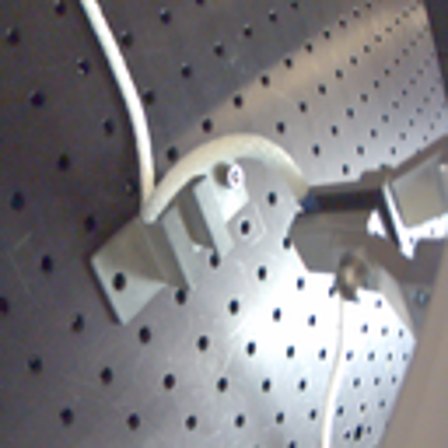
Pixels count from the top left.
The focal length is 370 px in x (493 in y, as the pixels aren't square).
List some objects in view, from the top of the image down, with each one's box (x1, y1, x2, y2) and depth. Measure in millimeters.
- white cable: [80, 0, 154, 203]; 147 mm
- metal screw: [224, 164, 245, 189]; 190 mm
- gray metal bracket: [91, 175, 234, 322]; 164 mm

